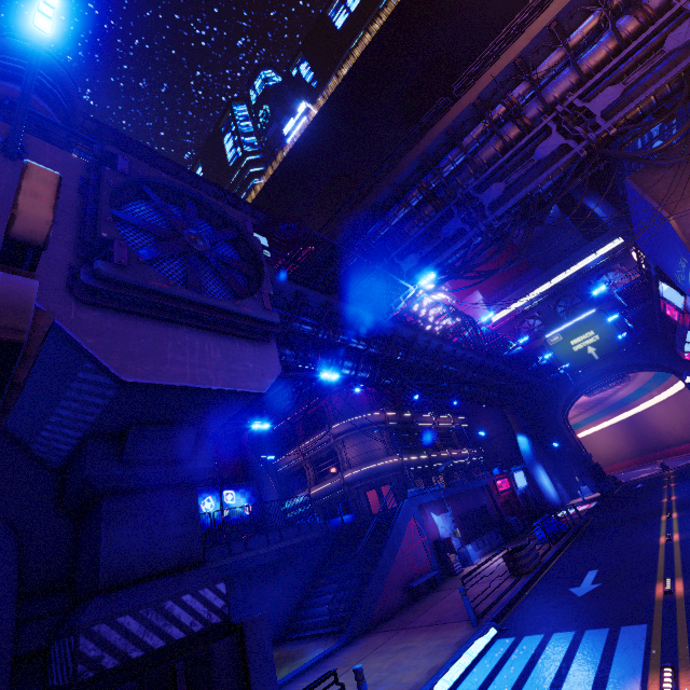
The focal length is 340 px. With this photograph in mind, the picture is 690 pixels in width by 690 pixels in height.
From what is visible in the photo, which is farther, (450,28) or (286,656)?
(450,28)

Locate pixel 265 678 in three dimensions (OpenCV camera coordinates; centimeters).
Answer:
(-165, 695, 719)

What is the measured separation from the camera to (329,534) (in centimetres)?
2402

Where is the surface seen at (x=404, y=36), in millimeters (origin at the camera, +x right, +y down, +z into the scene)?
(10092, -52096, 58188)

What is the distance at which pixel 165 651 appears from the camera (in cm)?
682

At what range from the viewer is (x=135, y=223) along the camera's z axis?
7699mm

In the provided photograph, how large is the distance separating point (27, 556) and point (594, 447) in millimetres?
85329

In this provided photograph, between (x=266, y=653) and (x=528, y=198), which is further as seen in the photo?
(x=528, y=198)

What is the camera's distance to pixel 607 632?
27.8 feet

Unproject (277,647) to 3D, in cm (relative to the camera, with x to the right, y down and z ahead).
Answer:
(-336, 1508, 1720)

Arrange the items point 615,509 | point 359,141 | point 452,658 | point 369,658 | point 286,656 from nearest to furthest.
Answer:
point 452,658
point 369,658
point 286,656
point 615,509
point 359,141

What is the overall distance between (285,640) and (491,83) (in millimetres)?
28575

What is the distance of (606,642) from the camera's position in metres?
8.06

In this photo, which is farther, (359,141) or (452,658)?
(359,141)

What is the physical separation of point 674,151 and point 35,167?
70.2 feet

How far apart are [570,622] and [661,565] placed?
4.70m

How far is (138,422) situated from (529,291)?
171 feet

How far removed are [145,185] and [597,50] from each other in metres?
18.5

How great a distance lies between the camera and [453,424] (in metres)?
45.4

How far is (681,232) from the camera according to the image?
14.4 metres

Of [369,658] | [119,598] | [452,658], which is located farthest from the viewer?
[369,658]

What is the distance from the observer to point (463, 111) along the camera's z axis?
1594 centimetres

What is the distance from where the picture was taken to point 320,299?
14.2m
